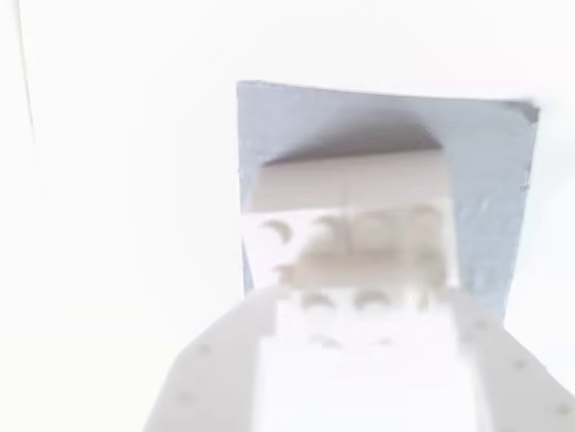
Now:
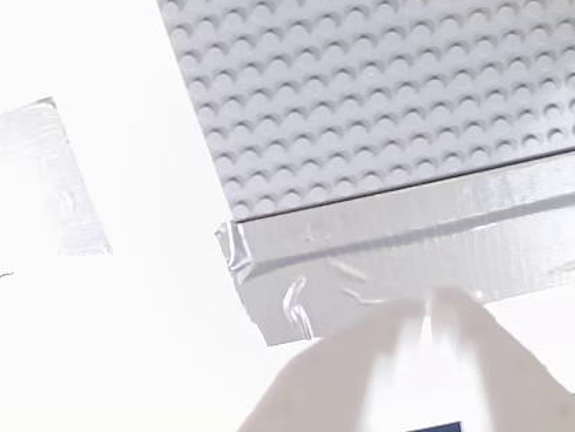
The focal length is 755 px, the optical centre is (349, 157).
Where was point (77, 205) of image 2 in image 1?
[481, 290]
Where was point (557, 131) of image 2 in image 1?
out of view
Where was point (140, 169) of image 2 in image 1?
out of view
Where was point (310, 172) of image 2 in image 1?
out of view
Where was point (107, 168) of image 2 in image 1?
[569, 248]
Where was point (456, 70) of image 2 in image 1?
out of view
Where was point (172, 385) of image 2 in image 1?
out of view
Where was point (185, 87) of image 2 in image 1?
out of view
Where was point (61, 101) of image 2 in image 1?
[548, 118]
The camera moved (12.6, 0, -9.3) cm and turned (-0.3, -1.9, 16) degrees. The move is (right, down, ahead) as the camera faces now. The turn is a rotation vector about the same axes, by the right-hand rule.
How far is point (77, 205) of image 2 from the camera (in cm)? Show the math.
Match in image 1: (481, 290)
Lens distortion: too large to triangulate
Depth by eye ≈ 23.4 cm
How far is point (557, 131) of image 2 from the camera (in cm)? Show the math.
Match in image 1: out of view, so can't triangulate
Depth by eye ≈ 21.9 cm
